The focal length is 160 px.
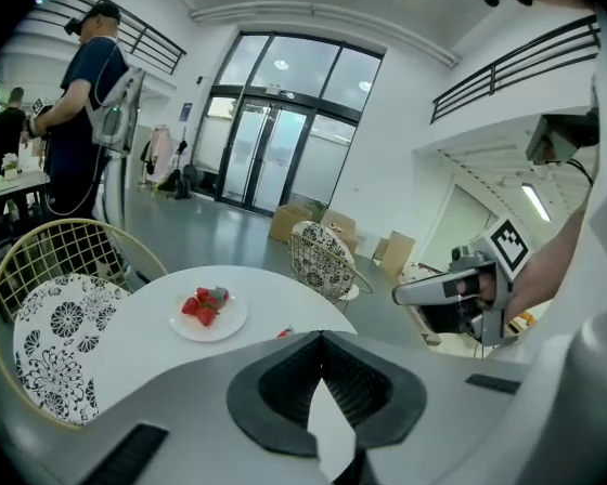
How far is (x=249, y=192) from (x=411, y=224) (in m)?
3.707

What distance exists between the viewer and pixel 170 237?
6.227 ft

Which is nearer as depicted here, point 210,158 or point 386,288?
point 386,288

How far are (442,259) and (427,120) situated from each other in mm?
3189

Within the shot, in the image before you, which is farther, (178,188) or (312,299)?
(178,188)

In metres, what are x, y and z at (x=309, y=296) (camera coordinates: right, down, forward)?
(0.015, 0.146, 0.432)

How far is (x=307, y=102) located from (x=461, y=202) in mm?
4064

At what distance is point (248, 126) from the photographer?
3275mm

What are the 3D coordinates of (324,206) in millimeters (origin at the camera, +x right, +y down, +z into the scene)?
(462, -810, 3574)

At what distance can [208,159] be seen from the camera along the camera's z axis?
3551 mm

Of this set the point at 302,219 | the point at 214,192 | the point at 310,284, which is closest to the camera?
the point at 310,284

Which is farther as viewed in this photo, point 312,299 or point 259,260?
point 259,260

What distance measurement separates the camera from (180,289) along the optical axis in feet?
0.997

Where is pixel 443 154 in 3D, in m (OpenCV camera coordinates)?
(2.907, -1.937, 2.541)

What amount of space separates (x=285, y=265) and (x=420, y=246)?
306.3cm

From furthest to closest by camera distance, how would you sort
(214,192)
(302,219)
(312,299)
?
(214,192) → (302,219) → (312,299)

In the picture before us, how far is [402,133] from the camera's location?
2638mm

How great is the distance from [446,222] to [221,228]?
4.577m

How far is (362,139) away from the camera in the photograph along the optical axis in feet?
9.314

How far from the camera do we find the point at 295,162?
3391 mm

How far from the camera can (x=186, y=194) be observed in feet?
11.181

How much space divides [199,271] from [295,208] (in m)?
2.563

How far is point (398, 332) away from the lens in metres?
1.381
